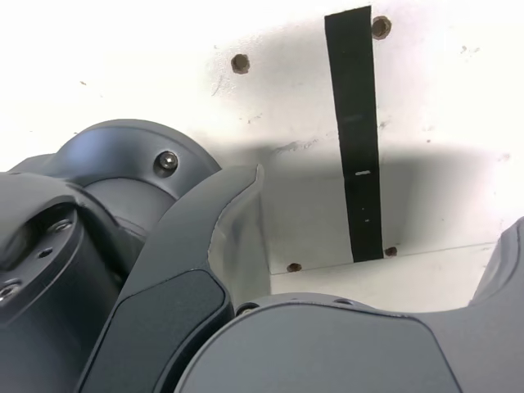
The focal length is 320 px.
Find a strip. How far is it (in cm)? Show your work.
Position in the image: (356, 139)
Endpoints: (338, 135), (377, 133)
Size in the image = √((377 − 338)² + (135 − 133)²) = 39 px
Real size ≈ 2.0 cm
Distance = focal length × real size ÷ size in the image = 320 × 2.0 ÷ 39 = 16.4 cm
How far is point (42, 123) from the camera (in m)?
0.17
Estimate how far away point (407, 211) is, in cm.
19.3
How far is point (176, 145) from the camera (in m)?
0.16
